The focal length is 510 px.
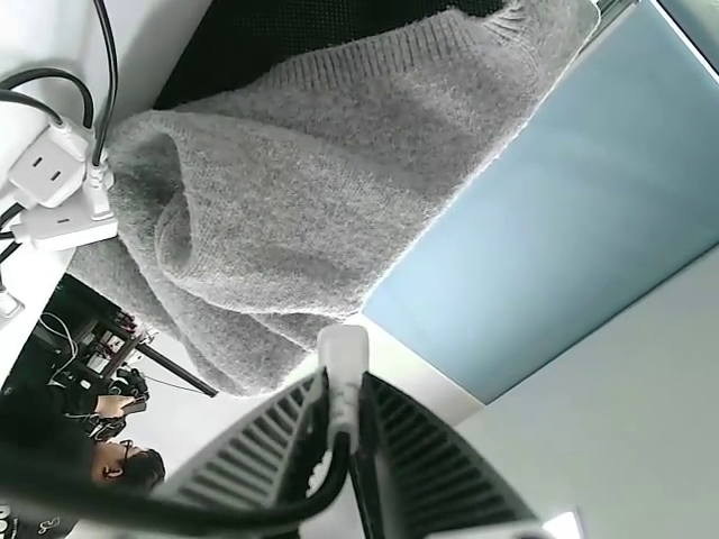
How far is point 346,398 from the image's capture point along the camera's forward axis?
12.6 cm

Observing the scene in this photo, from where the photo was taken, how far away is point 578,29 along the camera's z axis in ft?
0.879

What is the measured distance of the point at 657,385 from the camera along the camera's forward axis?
0.831 metres

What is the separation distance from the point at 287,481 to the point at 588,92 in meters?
0.833

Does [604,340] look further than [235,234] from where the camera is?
Yes

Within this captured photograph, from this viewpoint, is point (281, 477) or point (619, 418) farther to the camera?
point (619, 418)

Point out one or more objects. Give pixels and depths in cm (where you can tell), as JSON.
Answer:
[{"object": "sockets", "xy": [46, 168], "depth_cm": 20.4}, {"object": "grey knit", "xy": [281, 192]}]

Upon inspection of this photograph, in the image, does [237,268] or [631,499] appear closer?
[237,268]

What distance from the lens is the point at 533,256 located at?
92.7 centimetres

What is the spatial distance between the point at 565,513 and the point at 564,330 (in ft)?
1.108

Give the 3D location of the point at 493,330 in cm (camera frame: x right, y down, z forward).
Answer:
(28.9, 13.4, 102.0)

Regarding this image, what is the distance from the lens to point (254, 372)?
328 mm

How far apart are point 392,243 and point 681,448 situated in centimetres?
69.4

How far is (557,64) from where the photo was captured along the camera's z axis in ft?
0.881

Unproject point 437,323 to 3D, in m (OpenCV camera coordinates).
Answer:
(0.177, 0.120, 1.018)

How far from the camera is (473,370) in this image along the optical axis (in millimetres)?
1078

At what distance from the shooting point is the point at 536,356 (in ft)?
3.447

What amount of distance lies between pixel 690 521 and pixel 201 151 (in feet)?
2.607
